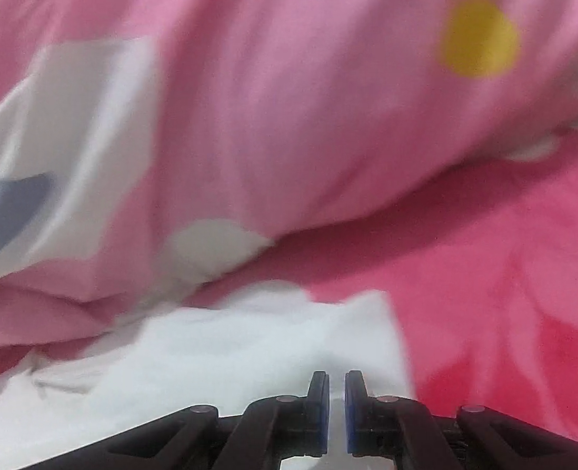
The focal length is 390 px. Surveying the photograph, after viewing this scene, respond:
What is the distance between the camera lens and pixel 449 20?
0.180m

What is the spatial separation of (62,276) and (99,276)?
0.100 feet

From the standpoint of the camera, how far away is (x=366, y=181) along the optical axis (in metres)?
0.242

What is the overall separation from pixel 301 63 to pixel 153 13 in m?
0.091

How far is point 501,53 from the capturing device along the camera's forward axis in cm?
19.5

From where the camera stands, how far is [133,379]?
0.724ft

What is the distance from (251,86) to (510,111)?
0.172 metres

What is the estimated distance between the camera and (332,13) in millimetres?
177

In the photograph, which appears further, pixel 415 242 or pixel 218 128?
pixel 415 242

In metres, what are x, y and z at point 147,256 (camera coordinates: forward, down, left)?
(0.266, 0.013, 0.101)

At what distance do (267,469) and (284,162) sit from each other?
0.176m

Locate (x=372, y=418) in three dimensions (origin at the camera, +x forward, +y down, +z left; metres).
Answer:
(0.090, 0.046, -0.021)

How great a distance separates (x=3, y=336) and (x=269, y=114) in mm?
310

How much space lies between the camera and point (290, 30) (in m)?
0.183

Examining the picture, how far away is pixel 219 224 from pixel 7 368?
0.285 metres

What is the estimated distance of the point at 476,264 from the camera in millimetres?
217

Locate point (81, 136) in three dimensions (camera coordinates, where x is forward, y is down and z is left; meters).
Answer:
(0.202, -0.060, 0.121)

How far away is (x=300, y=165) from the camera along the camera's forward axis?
22.1cm

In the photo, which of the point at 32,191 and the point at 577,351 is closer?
the point at 577,351

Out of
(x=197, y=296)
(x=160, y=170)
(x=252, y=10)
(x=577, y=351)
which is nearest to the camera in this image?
(x=577, y=351)

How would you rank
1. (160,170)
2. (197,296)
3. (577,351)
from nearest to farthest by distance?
(577,351)
(160,170)
(197,296)

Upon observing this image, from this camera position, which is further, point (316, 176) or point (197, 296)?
point (197, 296)

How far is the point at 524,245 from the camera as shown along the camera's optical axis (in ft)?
0.705
